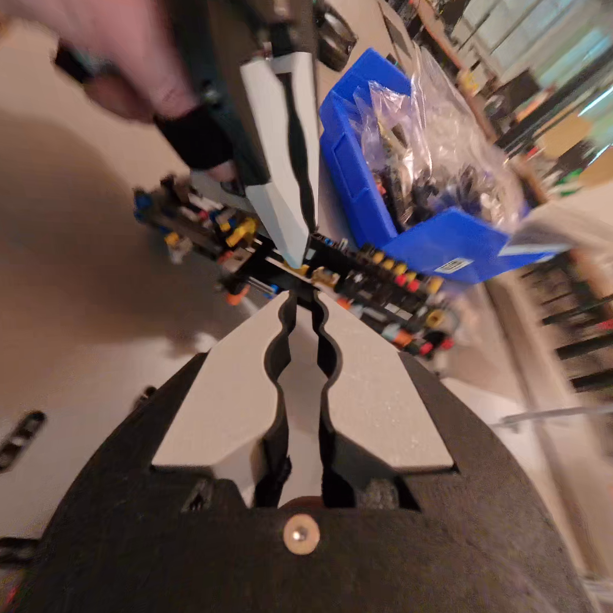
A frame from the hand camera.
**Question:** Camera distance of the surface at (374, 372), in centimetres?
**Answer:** 8.6 centimetres

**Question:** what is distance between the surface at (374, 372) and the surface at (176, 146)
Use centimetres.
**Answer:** 12.7 centimetres

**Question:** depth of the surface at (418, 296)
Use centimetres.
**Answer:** 16.6 centimetres

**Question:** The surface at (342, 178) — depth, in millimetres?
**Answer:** 332 millimetres

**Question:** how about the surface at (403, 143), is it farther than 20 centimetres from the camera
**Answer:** yes

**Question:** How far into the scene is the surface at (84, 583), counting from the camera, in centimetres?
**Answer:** 4.1 centimetres

